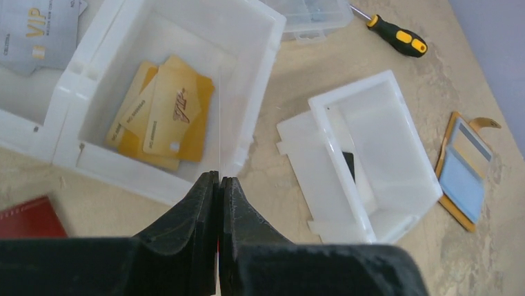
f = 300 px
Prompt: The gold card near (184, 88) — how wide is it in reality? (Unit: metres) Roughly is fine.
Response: About 0.05 metres.

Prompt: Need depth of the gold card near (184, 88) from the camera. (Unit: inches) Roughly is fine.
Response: Its depth is about 11 inches.

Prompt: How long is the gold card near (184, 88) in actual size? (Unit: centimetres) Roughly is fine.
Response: 9 centimetres end to end.

